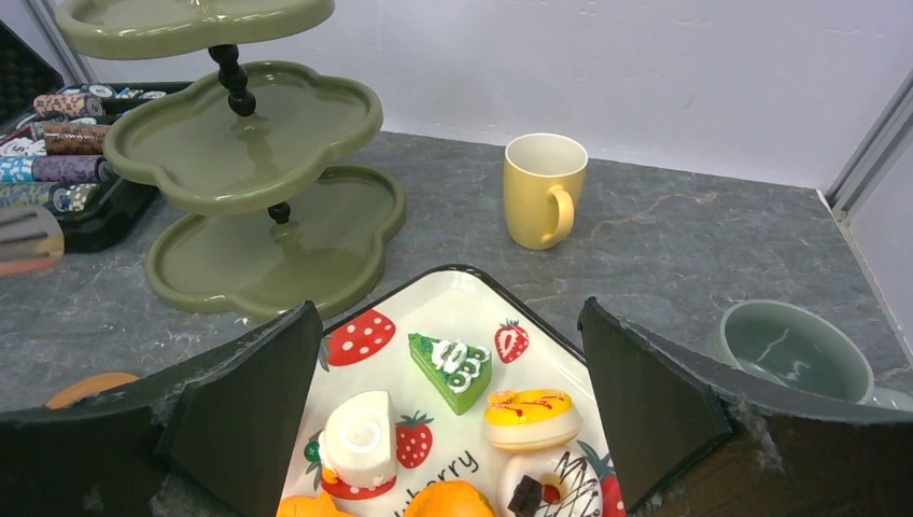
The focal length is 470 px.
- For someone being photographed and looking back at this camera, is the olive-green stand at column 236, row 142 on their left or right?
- right
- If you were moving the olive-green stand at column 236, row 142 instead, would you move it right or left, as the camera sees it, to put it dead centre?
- right
